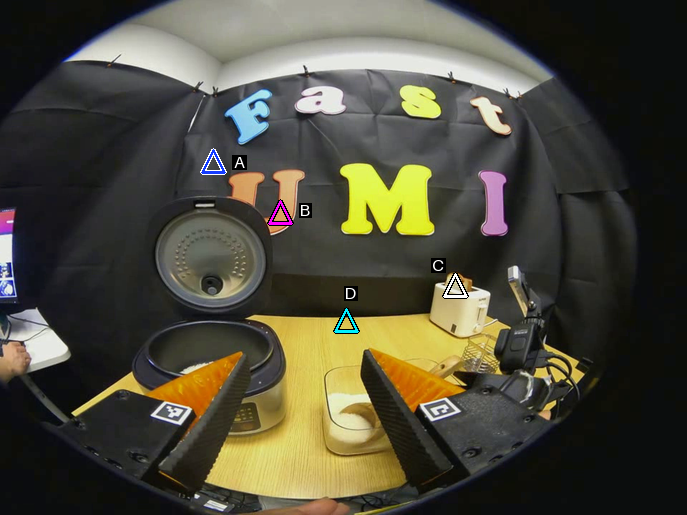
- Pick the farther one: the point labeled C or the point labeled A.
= point labeled A
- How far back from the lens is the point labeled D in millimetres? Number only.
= 763
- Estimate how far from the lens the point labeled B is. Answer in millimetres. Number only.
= 764
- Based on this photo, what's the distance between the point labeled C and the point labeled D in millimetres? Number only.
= 389
